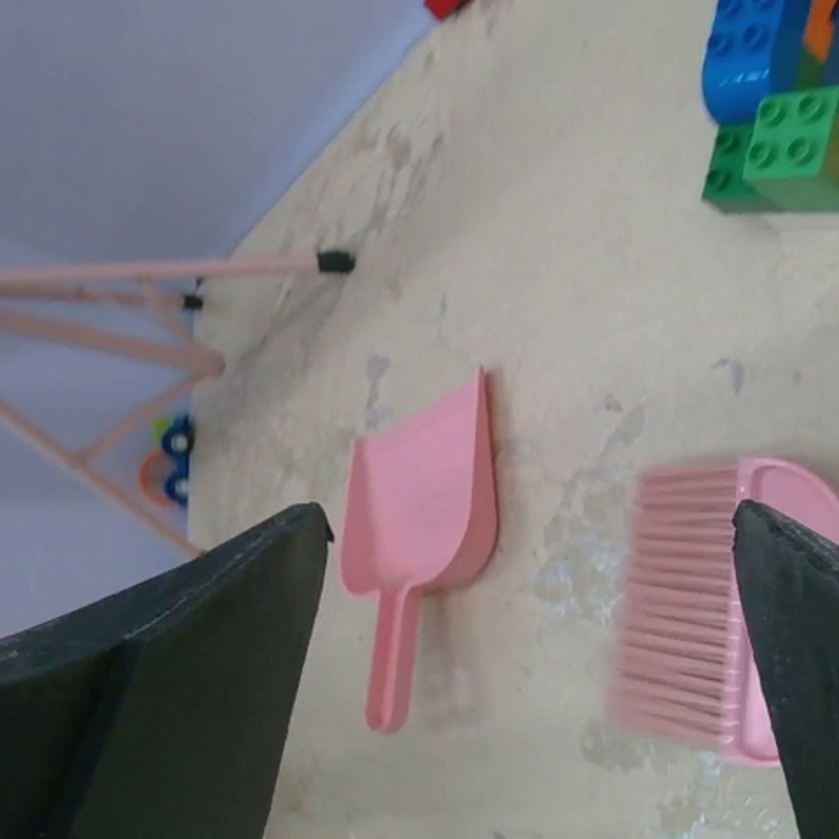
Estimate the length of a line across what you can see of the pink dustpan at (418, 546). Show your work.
True size ≈ 19.6 cm
Endpoints: (402, 723), (431, 406)
Apparent size = sqrt((431 - 402)^2 + (723 - 406)^2) = 318 px
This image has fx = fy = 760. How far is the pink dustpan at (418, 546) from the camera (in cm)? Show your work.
Depth = focal length * true size / apparent size = 760 * 19.6 / 318 = 46.8 cm
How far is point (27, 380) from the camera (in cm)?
77.6
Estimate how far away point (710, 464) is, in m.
0.34
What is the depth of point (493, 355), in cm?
46.4
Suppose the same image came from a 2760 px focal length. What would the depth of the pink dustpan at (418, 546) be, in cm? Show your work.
Depth = focal length * true size / apparent size = 2760 * 19.6 / 318 = 170.1 cm
